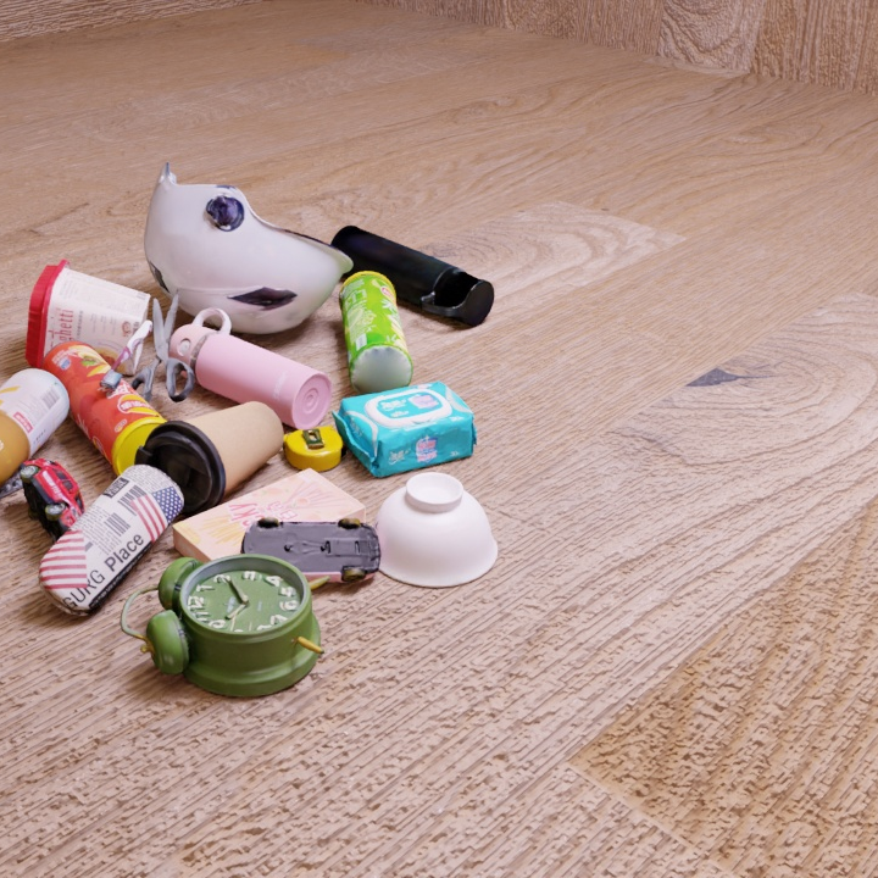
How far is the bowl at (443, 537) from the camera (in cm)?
98.3
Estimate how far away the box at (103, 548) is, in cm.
95.5
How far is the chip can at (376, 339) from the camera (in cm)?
129.8
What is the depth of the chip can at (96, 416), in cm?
114.5
